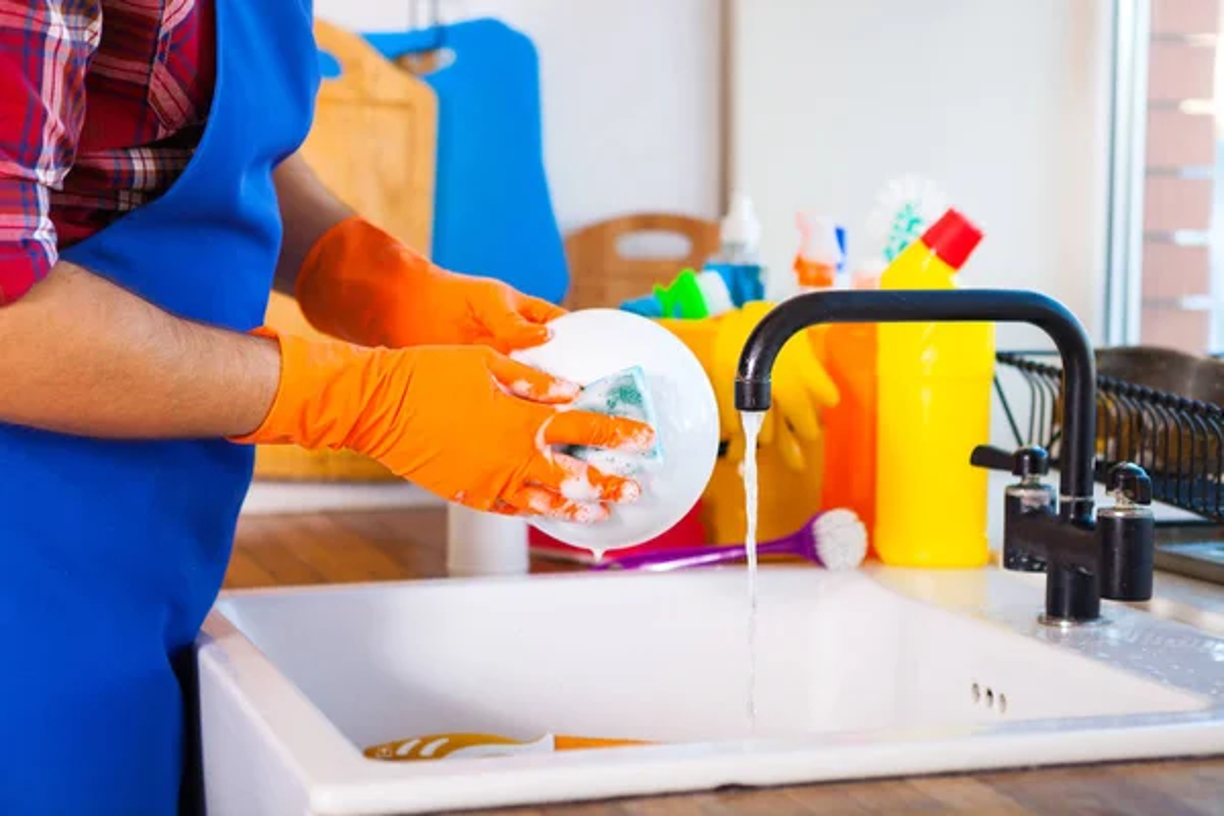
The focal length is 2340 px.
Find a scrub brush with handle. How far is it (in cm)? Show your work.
Location: (804, 543)
Endpoints: (596, 568), (865, 537)
Apparent size = sqrt((865 - 596)^2 + (568 - 537)^2) = 271 px
True size ≈ 22.1 cm
Depth = focal length * true size / apparent size = 2340 * 22.1 / 271 = 190.8 cm
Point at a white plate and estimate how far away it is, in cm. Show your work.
Location: (674, 417)
Endpoints: (613, 309), (664, 531)
Apparent size = sqrt((664 - 613)^2 + (531 - 309)^2) = 228 px
True size ≈ 15.0 cm
Depth = focal length * true size / apparent size = 2340 * 15.0 / 228 = 153.9 cm
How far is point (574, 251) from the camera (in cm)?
287.6
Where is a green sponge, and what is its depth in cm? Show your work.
Location: (619, 404)
Endpoints: (615, 472), (621, 372)
Apparent size = sqrt((621 - 615)^2 + (472 - 372)^2) = 100 px
True size ≈ 6.5 cm
Depth = focal length * true size / apparent size = 2340 * 6.5 / 100 = 152.1 cm
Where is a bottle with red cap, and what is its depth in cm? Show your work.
Location: (931, 415)
Endpoints: (931, 566), (947, 211)
Apparent size = sqrt((947 - 931)^2 + (566 - 211)^2) = 355 px
True size ≈ 29.1 cm
Depth = focal length * true size / apparent size = 2340 * 29.1 / 355 = 191.8 cm
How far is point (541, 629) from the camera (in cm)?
186.7
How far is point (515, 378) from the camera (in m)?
1.523
